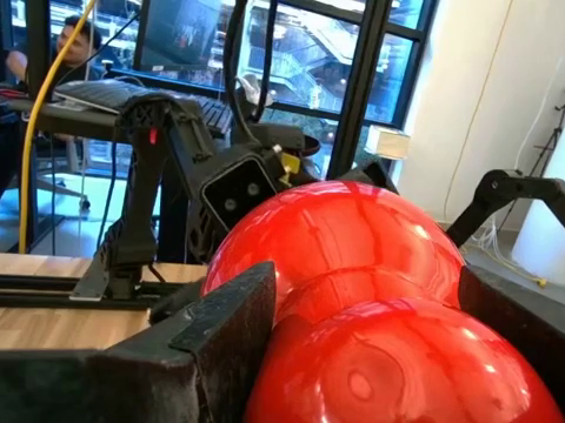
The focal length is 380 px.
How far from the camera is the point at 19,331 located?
67.1 cm

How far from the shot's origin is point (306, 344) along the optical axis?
71 mm

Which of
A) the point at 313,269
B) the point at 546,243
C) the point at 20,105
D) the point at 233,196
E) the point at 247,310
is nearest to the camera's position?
the point at 247,310

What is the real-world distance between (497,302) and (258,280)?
5.5 centimetres

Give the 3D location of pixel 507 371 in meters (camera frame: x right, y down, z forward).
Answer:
(0.038, 0.027, 0.060)

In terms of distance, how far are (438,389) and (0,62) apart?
266.4 cm

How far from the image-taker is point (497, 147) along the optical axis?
237.9 centimetres

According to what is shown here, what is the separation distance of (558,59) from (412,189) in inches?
47.36

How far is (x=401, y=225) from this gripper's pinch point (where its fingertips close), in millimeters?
25

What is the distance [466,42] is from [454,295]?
2.548 meters

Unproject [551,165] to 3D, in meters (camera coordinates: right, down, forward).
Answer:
(1.685, -0.293, 2.214)

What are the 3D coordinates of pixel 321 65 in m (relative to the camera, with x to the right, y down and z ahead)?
(0.280, -1.024, 2.657)

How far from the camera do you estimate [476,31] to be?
2.157 meters

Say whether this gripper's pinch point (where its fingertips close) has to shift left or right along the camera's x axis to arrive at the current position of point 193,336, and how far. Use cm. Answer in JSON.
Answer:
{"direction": "left", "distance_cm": 3.7}

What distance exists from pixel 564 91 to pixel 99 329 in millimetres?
2814

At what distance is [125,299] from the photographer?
74.6 cm

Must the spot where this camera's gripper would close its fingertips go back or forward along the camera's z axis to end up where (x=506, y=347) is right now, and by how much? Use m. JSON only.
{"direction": "back", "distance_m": 0.042}

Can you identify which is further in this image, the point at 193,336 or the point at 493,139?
the point at 493,139

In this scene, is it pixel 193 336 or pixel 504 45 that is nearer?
pixel 193 336

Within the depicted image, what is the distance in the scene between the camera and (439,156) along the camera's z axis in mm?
2401

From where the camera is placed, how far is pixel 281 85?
8.867 ft

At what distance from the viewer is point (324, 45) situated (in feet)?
8.578

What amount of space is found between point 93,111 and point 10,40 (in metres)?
1.549

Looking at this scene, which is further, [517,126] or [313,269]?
[517,126]

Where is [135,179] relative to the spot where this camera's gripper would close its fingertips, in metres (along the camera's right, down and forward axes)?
(-0.229, -0.066, 0.462)

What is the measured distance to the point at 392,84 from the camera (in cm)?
249.8

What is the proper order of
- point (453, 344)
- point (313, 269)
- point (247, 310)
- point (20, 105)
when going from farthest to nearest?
point (20, 105) → point (313, 269) → point (247, 310) → point (453, 344)
